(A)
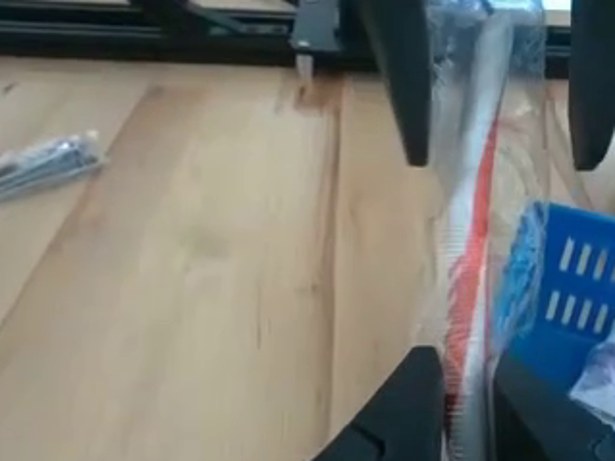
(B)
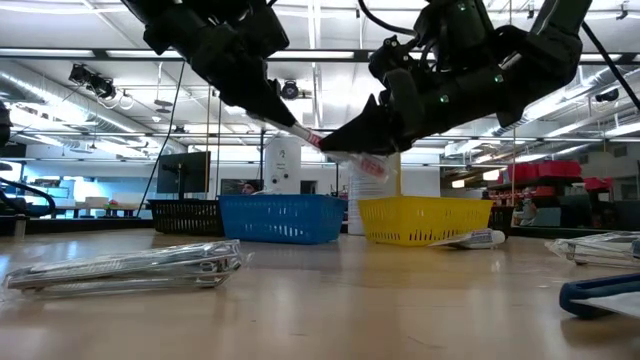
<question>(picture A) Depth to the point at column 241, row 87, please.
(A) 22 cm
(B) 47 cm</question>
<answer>B</answer>
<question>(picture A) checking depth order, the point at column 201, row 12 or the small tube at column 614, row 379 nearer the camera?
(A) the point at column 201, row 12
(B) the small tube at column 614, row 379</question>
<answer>B</answer>
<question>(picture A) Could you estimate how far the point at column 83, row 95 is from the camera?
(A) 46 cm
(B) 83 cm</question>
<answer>A</answer>
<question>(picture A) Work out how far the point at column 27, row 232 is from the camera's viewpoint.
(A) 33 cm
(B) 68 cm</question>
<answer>A</answer>
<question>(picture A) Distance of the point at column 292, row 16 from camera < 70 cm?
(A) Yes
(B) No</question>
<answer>A</answer>
